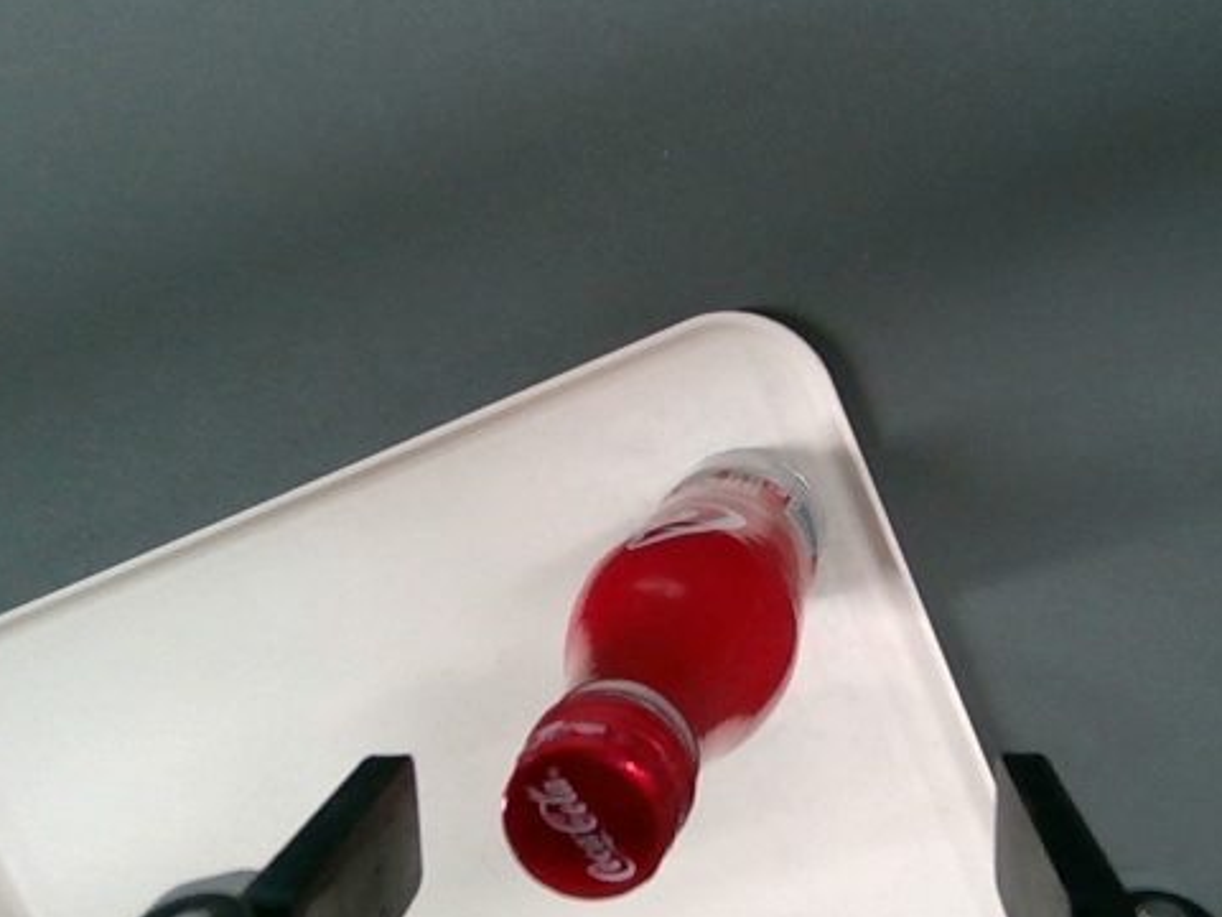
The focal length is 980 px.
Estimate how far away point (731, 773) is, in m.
0.342
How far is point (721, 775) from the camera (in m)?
0.343
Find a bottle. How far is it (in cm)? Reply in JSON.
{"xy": [681, 640], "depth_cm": 19.2}
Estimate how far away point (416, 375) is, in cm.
33.3
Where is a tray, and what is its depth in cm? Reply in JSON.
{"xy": [138, 729], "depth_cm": 36.0}
